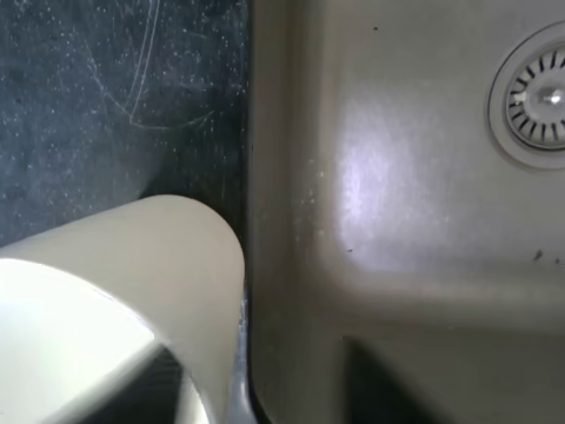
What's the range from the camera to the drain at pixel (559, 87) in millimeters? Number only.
293
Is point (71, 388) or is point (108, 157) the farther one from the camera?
point (108, 157)
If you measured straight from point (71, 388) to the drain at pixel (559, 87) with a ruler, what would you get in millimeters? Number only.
355
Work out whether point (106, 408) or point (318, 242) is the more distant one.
point (318, 242)
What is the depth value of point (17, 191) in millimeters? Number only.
158
